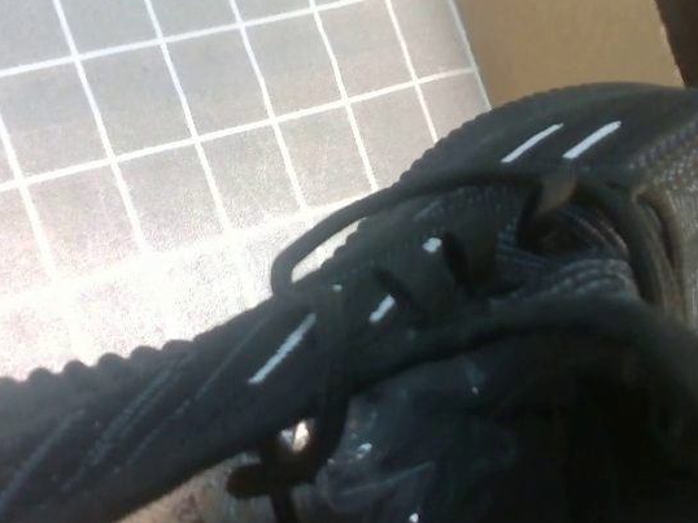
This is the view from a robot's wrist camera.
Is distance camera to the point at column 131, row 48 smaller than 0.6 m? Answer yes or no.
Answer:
Yes
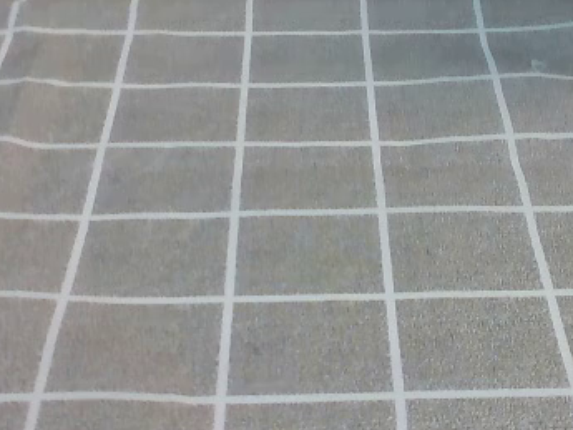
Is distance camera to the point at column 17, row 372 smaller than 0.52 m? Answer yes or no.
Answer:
Yes
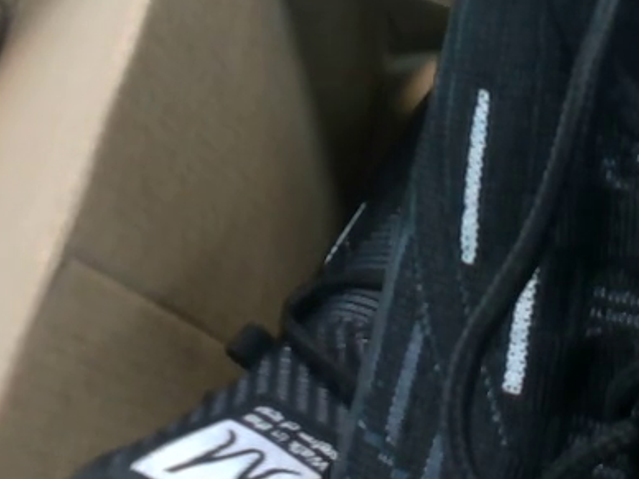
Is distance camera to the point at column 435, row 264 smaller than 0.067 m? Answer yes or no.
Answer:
No
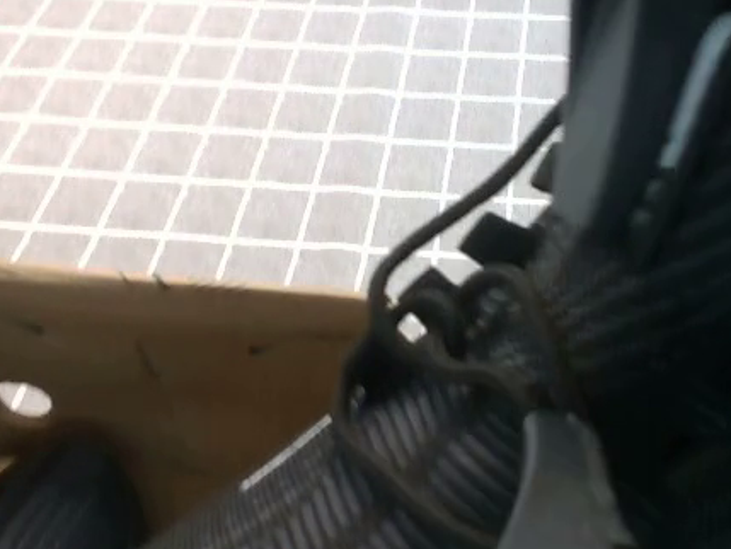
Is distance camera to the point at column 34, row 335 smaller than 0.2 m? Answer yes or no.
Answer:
No
